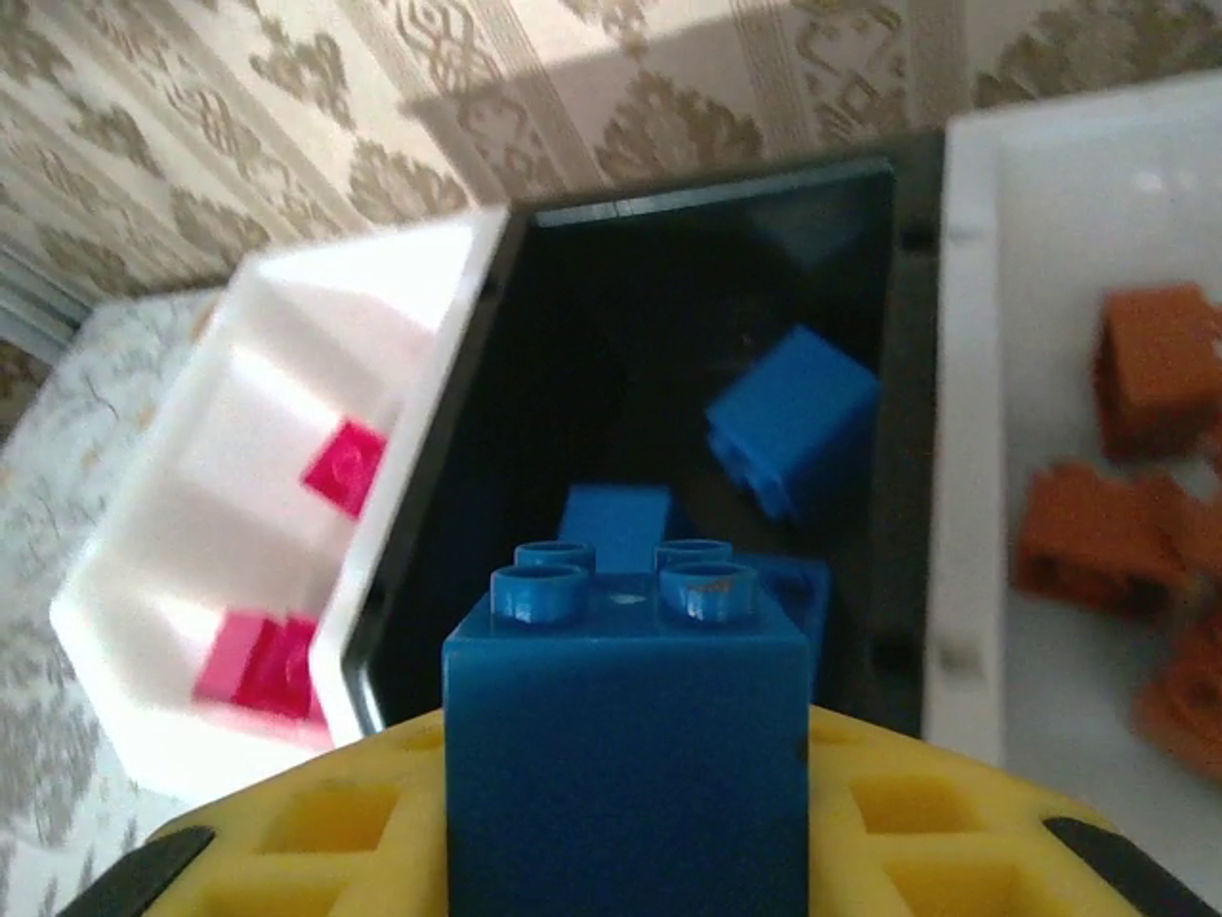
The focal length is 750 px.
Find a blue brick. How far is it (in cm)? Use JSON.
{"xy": [621, 736], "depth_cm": 6.4}
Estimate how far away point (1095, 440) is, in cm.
19.7
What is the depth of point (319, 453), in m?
0.287
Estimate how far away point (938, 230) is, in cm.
15.7
